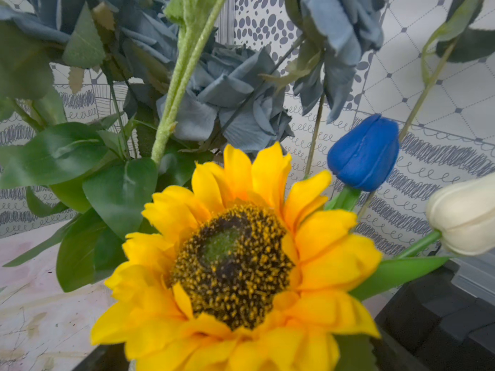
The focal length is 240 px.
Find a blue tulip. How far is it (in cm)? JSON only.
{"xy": [364, 152], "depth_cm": 13.7}
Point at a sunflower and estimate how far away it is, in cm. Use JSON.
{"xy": [236, 274], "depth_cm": 7.8}
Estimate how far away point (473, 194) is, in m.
0.119
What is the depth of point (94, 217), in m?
0.150
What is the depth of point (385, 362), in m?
0.080
